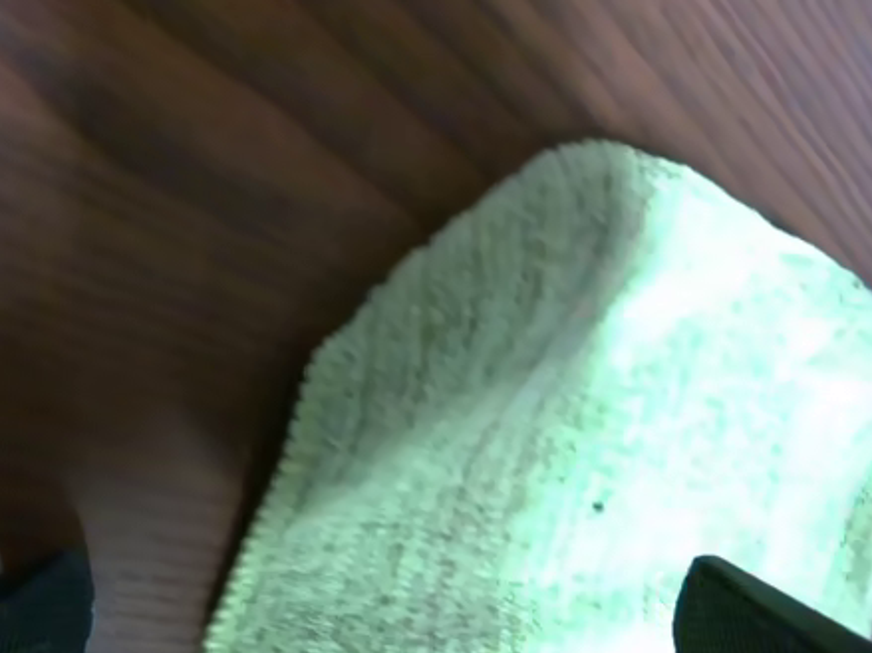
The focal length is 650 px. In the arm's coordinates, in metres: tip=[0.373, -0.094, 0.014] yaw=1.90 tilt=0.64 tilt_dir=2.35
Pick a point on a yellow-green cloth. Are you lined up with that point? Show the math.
Yellow-green cloth: at (535, 378)
Spot straight below the gripper: (291, 524)
Offset right in the picture: about 0.055 m
Offset up in the picture: about 0.021 m
Picture right, in the arm's axes = (cos(yaw), sin(yaw)) = (cos(1.90), sin(1.90)) = (-0.323, 0.946)
Picture up, in the arm's axes = (-sin(yaw), cos(yaw)) = (-0.946, -0.323)
Move = offset right * picture right + offset up * picture up = 0.055 * (-0.323, 0.946) + 0.021 * (-0.946, -0.323) = (-0.038, 0.045) m
Goal = tip + move = (0.373, -0.094) + (-0.038, 0.045) = (0.335, -0.049) m
Distance to move = sqrt((-0.038)^2 + 0.045^2) = 0.059 m
Lined up (within 0.02 m)? 0.059 >= 0.02, so no
